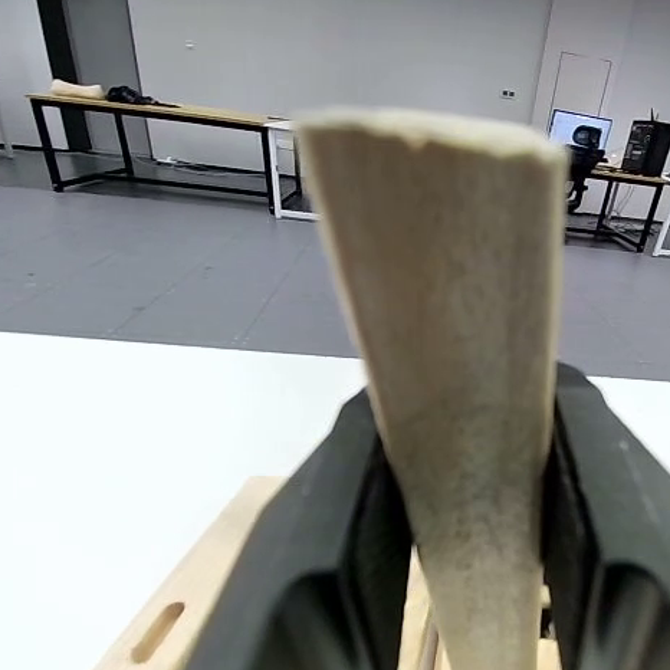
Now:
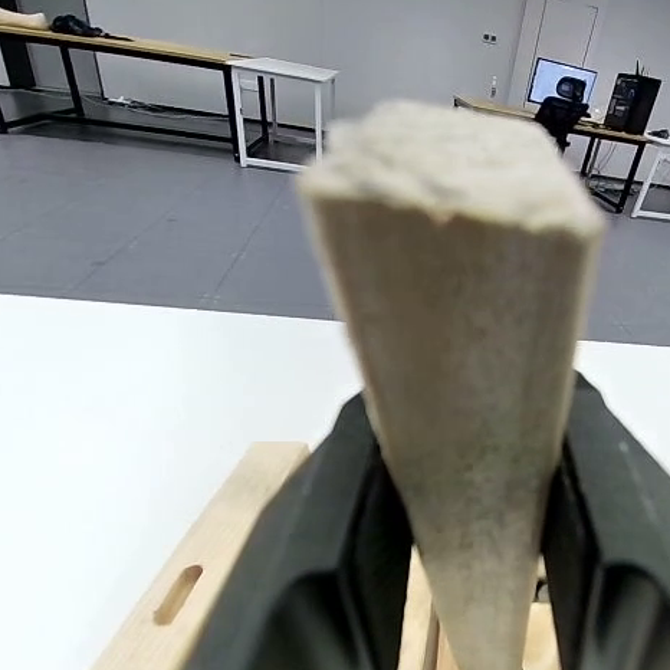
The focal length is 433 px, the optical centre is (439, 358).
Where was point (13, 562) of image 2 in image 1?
[8, 593]
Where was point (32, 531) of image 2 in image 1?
[29, 562]
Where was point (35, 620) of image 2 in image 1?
[21, 652]
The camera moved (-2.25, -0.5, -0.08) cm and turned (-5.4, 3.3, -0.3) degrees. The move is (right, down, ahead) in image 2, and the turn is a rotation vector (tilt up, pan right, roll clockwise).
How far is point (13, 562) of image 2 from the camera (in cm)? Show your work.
In image 1: (8, 593)
Lens distortion: too large to triangulate
Depth ≈ 25.1 cm
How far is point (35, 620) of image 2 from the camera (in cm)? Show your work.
In image 1: (21, 652)
Lens distortion: too large to triangulate
Depth ≈ 22.8 cm
